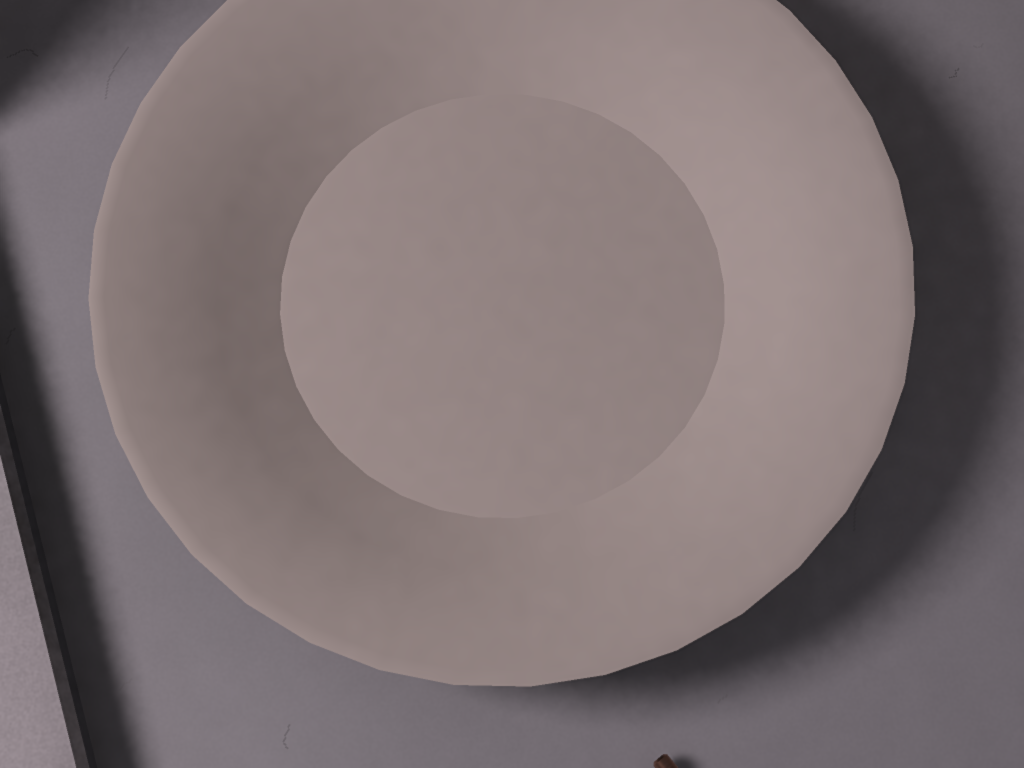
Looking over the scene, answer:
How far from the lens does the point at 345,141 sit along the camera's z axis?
1.345 feet

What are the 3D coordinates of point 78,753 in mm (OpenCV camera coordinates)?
(-81, 69, 371)

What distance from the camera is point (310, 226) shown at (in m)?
0.406

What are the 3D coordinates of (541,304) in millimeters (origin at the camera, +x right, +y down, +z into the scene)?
(6, -16, 402)

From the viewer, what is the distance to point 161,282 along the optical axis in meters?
0.391

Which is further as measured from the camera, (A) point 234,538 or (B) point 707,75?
(B) point 707,75

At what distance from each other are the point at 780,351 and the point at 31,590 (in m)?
0.153

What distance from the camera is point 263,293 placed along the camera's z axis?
40.1 centimetres

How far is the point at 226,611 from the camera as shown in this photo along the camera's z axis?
389 mm

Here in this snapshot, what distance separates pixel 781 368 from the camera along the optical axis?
392 millimetres

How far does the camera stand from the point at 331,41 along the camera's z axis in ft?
1.334

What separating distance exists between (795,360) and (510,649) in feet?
0.266

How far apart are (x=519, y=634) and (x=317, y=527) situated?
0.045 meters

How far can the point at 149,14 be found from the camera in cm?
42.3

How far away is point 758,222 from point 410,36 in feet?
0.268

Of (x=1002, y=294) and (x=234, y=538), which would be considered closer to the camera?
(x=234, y=538)

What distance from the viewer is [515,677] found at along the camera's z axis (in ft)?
1.195

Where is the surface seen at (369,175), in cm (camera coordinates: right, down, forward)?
(-2.9, -4.3, 40.9)

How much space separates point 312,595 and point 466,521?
36mm

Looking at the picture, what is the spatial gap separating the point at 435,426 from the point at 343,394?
0.77 inches
